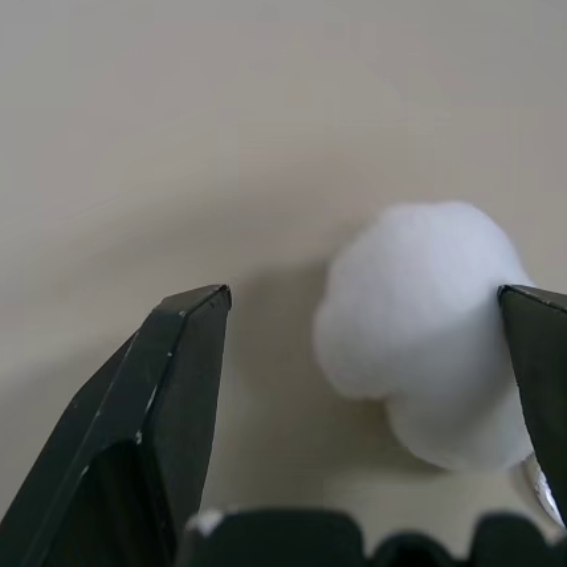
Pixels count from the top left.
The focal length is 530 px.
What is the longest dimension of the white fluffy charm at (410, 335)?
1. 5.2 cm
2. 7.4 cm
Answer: 1.
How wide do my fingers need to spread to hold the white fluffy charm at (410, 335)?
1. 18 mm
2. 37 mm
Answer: 2.
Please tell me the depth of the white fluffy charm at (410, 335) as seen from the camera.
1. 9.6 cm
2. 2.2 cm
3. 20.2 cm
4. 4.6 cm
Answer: 1.
